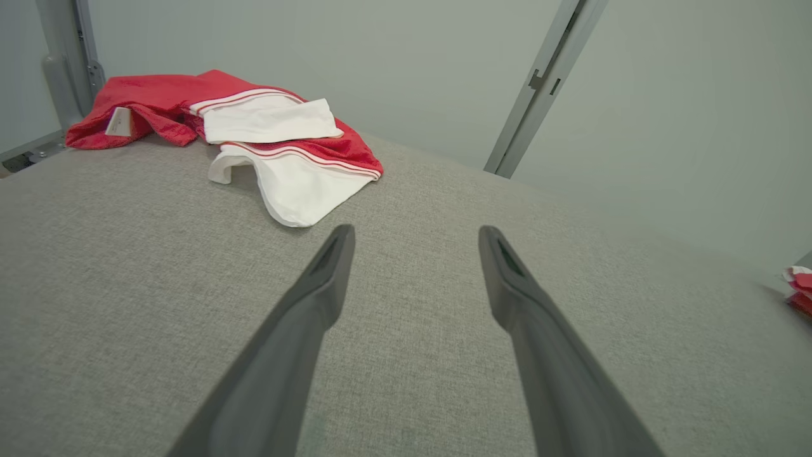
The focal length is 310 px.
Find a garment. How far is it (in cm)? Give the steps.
Location: (308, 154)
Endpoints: (103, 88), (364, 184)
Span in pixels = √((364 − 103)² + (184 − 88)²) = 278 px
True span ≈ 28.8 cm
Depth = focal length × true span ÷ span in pixels = 310 × 28.8 ÷ 278 = 32.1 cm
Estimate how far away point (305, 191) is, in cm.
27.8
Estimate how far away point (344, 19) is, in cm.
62.1
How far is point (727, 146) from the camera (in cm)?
69.7
